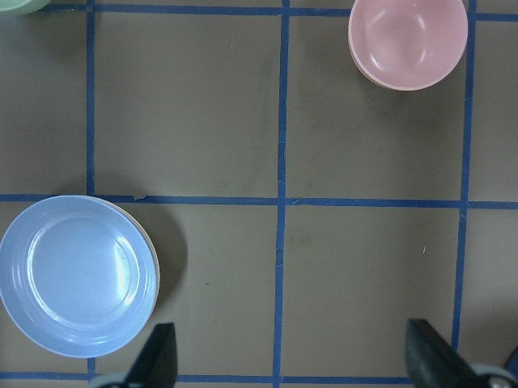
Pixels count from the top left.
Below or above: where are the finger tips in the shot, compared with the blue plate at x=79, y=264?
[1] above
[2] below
[2]
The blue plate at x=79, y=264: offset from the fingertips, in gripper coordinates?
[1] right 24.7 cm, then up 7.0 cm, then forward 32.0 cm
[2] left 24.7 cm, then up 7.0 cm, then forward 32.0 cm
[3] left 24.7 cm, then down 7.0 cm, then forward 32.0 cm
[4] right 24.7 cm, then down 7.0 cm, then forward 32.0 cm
[3]
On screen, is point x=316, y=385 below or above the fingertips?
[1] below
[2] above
[1]
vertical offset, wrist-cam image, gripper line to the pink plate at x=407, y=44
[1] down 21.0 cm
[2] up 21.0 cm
[2]
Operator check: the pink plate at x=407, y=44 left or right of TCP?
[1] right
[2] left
[1]
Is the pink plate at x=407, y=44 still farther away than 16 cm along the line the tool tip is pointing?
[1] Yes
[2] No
[1]
